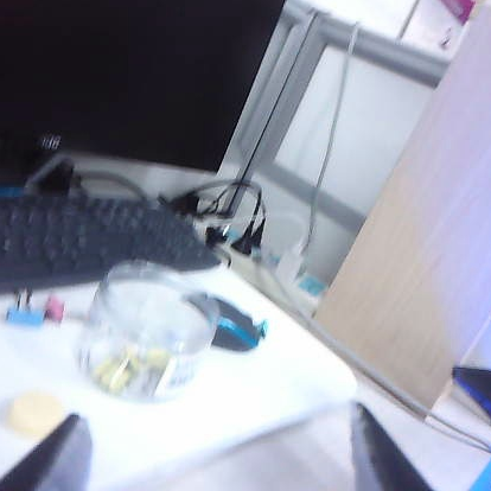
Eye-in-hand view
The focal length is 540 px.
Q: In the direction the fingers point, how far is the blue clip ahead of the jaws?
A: 26.5 cm
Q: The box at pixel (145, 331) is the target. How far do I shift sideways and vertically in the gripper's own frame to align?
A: left by 8.3 cm / down by 18.5 cm
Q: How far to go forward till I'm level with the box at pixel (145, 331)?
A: 22.9 cm
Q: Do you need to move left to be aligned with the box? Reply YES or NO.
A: YES
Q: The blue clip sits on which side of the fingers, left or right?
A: left
